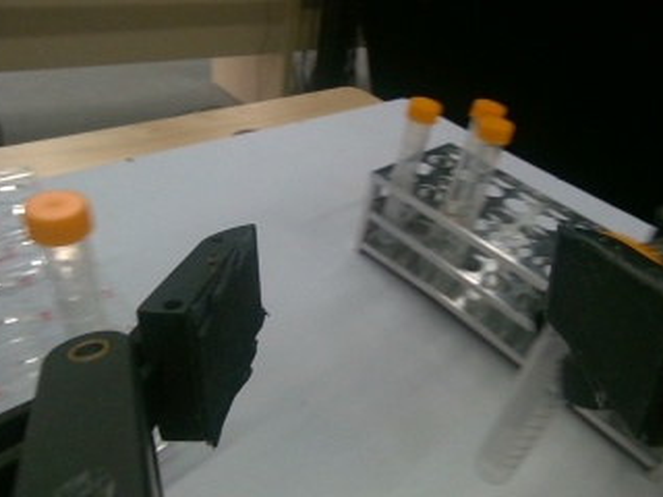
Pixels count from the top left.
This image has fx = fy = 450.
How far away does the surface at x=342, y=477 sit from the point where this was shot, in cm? 22.4 centimetres.
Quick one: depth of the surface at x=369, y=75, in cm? 156.7 centimetres.
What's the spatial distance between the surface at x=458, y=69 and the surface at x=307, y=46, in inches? 30.8 inches.
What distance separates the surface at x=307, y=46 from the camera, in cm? 180.8 centimetres.
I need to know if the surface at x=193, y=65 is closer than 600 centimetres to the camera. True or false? True.
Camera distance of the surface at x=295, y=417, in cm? 24.6 centimetres.
